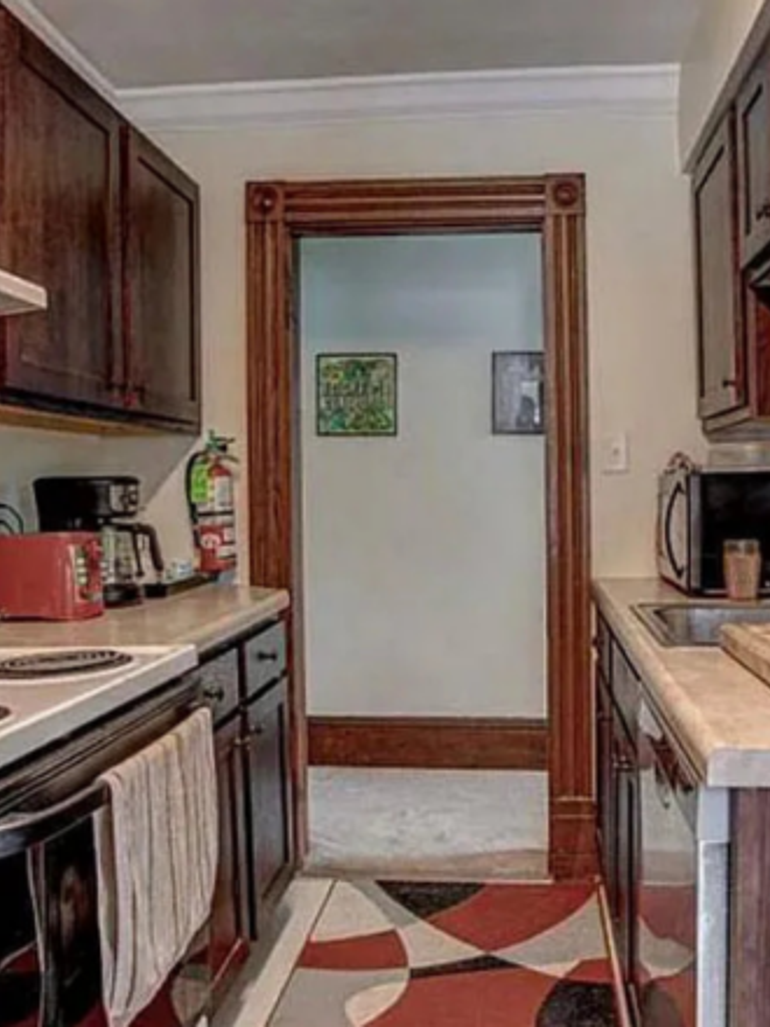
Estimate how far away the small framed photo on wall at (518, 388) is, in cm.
490.6
